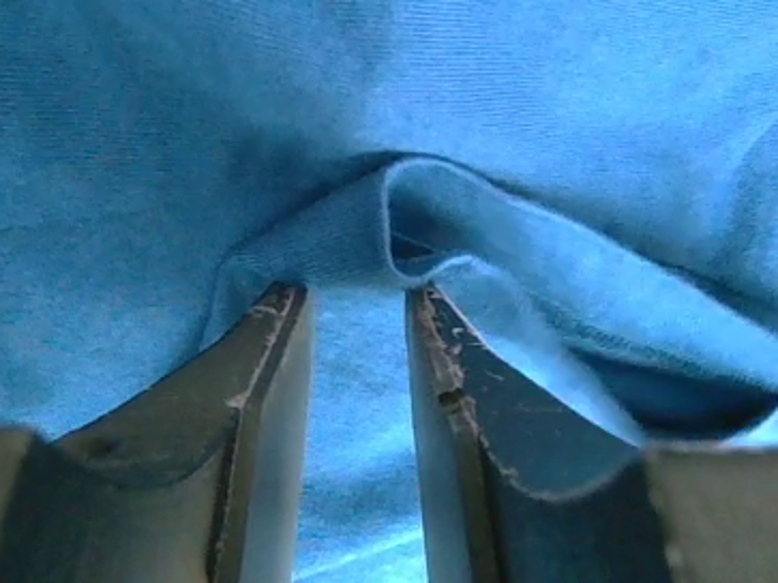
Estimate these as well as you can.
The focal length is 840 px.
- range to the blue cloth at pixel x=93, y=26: 10.8 cm
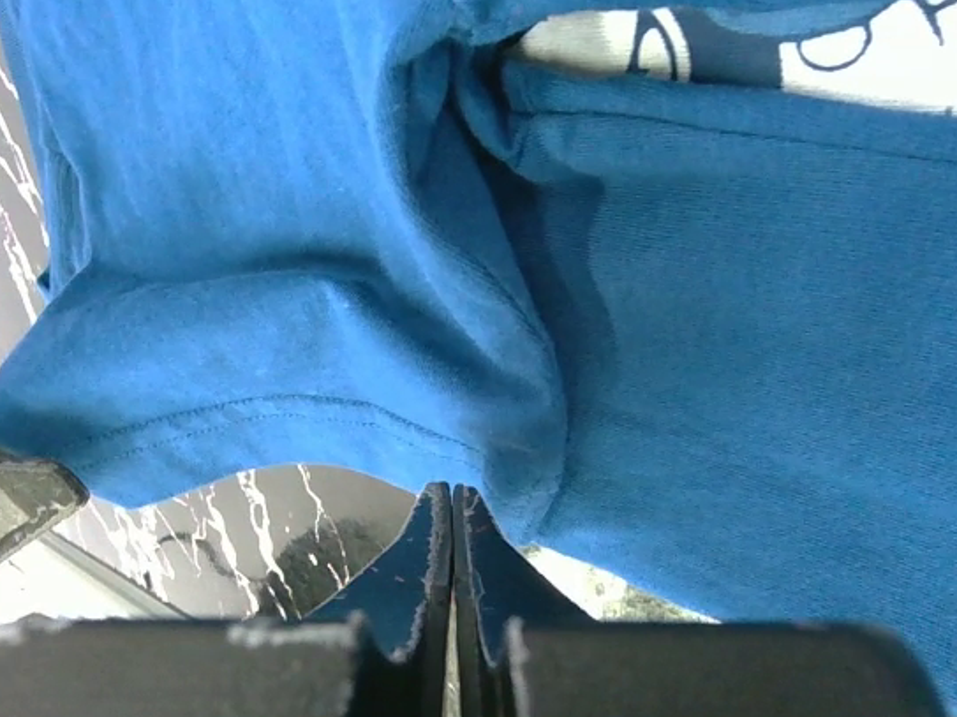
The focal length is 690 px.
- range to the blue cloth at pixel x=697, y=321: 12.5 cm
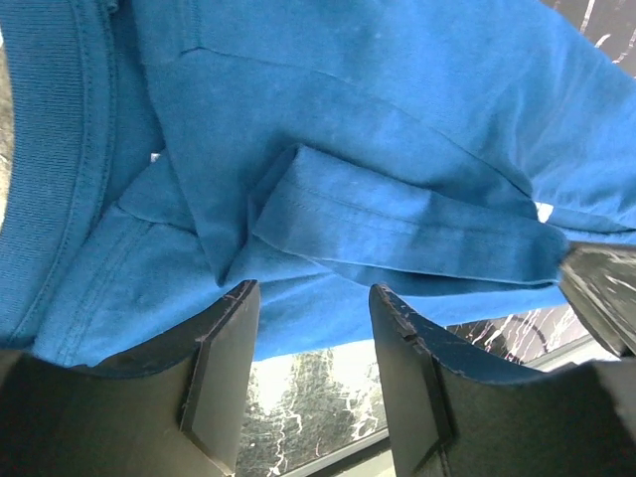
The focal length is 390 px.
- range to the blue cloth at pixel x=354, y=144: 16.9 cm
